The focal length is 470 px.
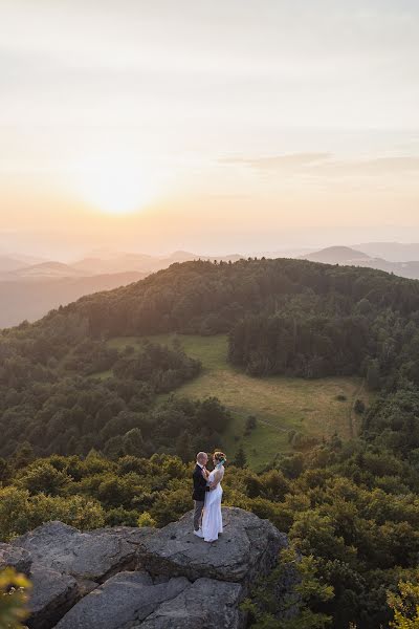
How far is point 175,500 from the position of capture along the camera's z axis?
1256 inches

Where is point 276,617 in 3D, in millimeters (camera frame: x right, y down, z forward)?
(2572, 11725, 18359)

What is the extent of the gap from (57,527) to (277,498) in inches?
901

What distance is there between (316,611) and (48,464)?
29.4m

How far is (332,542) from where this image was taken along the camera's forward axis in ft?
82.3

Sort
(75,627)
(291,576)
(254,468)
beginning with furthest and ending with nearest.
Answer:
(254,468), (291,576), (75,627)

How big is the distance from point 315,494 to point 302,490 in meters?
6.12

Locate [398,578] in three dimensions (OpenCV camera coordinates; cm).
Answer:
(957, 1333, 2403)

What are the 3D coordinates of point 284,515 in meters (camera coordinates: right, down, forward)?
(5.02, 13.45, 31.84)

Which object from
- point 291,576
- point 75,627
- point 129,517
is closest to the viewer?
point 75,627

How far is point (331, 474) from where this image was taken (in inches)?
1917

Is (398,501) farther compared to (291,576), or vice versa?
(398,501)

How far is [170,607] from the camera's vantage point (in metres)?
17.7

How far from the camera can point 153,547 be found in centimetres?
2022

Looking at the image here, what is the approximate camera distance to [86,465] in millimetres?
48250

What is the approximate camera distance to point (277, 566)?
20.8 m

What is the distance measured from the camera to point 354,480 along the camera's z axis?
49.5m

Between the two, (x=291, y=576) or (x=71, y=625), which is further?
(x=291, y=576)

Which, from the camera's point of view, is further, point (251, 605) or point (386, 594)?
point (386, 594)

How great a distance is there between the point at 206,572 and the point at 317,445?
5544cm

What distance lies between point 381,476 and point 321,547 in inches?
1216

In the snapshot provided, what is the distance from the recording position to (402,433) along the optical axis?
217 ft

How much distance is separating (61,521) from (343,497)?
21367mm
